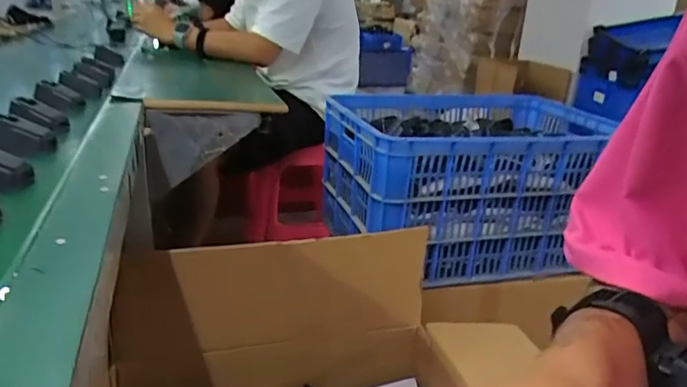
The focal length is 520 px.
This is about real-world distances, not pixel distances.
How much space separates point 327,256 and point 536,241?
487 mm

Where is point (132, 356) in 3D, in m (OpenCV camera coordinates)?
(-0.307, 0.237, 0.757)

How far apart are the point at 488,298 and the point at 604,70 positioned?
2.099 metres

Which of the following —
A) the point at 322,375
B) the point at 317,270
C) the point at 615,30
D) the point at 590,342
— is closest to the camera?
the point at 590,342

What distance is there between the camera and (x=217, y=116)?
36.29 inches

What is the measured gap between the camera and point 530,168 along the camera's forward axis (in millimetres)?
962

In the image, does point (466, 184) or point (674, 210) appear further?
point (466, 184)

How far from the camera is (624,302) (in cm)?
30.7

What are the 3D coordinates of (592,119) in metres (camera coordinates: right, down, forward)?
(0.534, -0.159, 1.119)

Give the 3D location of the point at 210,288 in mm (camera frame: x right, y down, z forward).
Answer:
(-191, 136, 746)

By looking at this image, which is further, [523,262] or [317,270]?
[523,262]

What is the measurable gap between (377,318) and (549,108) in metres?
0.737

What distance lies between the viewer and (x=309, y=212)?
7.087 feet

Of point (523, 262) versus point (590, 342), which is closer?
point (590, 342)

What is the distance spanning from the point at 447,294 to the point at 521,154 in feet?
0.948

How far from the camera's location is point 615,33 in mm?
2487

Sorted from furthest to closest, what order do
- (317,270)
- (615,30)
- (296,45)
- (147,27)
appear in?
(615,30) → (147,27) → (296,45) → (317,270)

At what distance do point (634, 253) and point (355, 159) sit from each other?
27.81 inches

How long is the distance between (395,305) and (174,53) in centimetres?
110.6

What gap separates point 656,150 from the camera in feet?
1.019

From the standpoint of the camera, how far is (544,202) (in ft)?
3.288

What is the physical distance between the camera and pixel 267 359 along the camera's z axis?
0.814 metres

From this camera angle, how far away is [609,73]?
8.485ft
